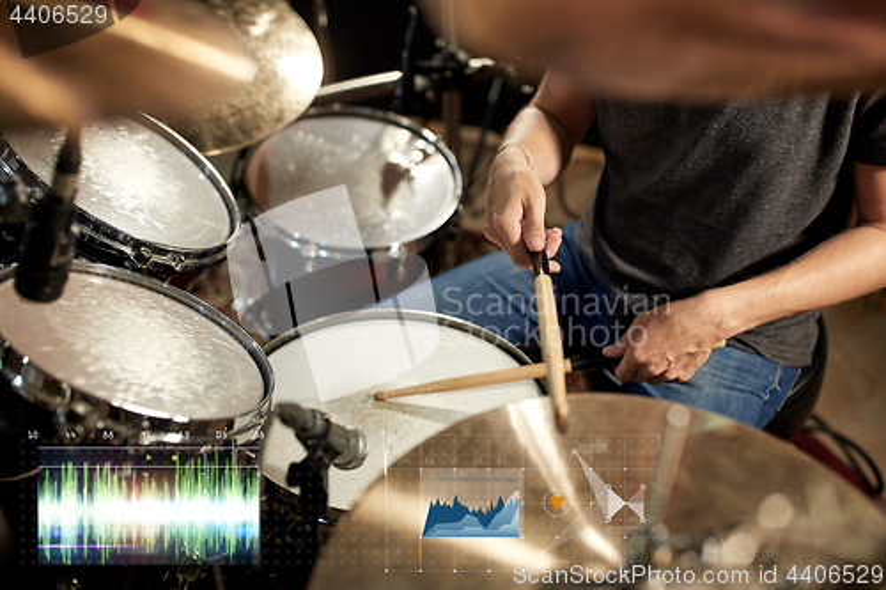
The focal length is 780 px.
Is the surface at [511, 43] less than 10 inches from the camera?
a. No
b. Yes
a.
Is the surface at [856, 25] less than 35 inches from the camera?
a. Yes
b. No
a.
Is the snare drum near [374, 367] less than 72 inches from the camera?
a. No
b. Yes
b.
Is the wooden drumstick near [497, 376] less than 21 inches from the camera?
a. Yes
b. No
b.
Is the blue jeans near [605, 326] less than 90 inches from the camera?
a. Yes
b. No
a.
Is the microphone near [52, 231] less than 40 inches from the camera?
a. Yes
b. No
a.
